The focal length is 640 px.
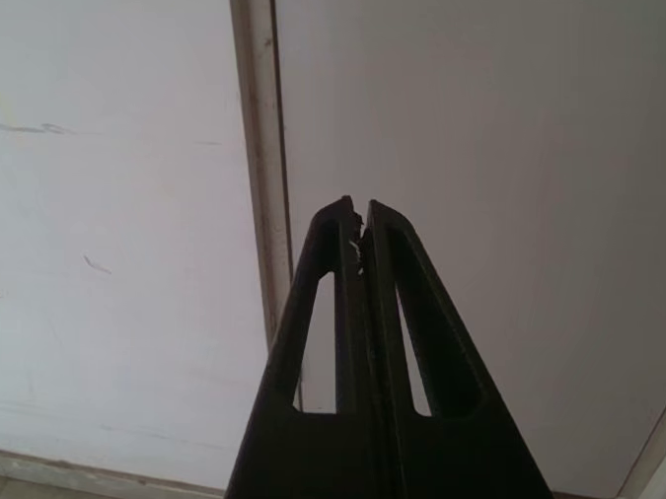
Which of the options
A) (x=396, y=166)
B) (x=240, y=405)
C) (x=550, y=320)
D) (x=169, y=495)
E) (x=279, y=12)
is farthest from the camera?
(x=169, y=495)

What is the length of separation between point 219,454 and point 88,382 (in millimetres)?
247

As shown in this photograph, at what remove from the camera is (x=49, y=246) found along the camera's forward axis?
807 millimetres

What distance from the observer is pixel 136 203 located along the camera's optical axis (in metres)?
0.736

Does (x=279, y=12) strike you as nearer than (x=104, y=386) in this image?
Yes

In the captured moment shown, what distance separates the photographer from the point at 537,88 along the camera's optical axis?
605 millimetres

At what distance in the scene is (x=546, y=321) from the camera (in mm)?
792

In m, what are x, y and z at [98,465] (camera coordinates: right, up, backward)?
(-0.436, -0.400, -1.169)

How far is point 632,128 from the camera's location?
2.017ft

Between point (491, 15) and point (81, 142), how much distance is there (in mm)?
440

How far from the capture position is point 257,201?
0.716 m

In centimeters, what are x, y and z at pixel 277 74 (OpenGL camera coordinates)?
(-5.6, 17.5, -63.9)

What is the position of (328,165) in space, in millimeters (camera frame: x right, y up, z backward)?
(-7, 92, -698)

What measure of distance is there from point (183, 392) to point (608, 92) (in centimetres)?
70.6

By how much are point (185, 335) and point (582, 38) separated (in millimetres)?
604

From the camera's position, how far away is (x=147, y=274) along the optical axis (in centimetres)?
81.1

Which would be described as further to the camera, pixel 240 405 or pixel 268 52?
pixel 240 405

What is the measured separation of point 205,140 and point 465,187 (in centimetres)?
27.7

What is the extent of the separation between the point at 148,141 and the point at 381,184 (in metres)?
0.254

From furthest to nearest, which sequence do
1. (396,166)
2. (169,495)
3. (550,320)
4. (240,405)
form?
1. (169,495)
2. (240,405)
3. (550,320)
4. (396,166)

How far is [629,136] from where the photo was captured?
24.47 inches

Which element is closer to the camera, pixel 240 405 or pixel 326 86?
pixel 326 86

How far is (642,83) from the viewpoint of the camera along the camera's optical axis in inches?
23.07
